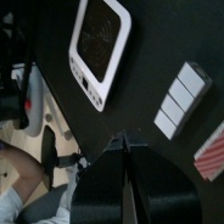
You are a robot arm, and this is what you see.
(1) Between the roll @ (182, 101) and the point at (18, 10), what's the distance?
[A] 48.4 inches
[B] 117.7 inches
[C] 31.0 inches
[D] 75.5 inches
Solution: [C]
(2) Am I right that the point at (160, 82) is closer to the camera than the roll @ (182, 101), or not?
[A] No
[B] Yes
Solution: [A]
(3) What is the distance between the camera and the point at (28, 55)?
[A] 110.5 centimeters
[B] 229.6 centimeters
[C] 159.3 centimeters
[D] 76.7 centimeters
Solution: [D]
